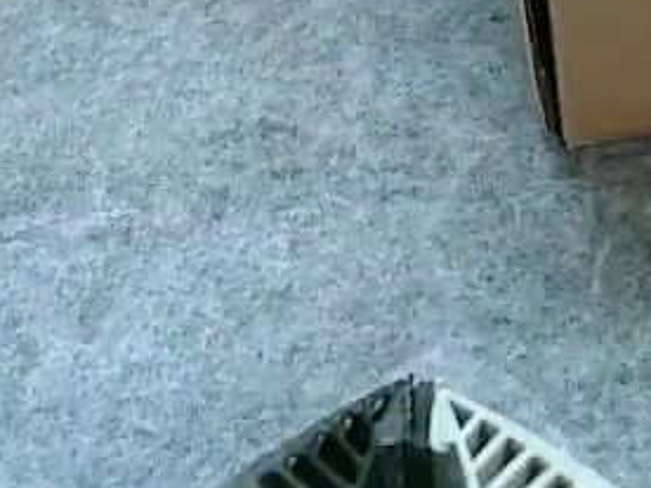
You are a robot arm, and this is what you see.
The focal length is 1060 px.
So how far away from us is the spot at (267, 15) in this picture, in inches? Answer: around 9.0 in
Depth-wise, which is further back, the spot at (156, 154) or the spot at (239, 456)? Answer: the spot at (156, 154)
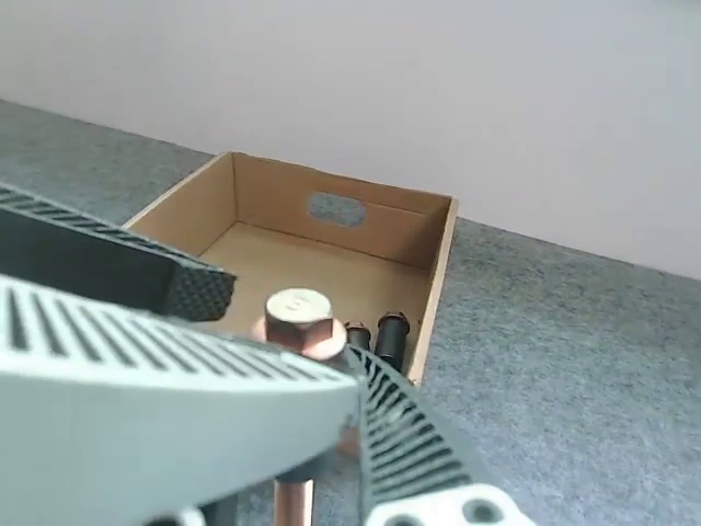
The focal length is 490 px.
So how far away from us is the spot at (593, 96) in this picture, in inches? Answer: around 14.3 in
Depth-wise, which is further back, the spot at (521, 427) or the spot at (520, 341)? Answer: the spot at (520, 341)
